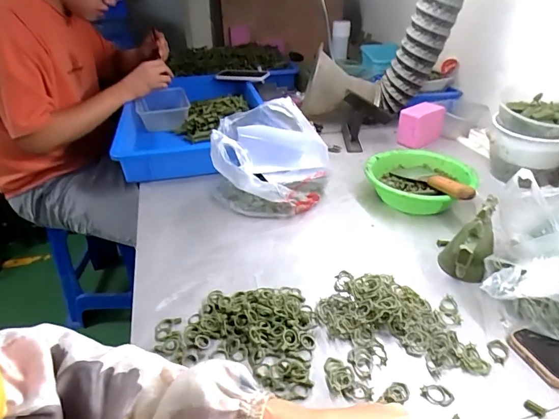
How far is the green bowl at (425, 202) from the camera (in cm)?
77.0
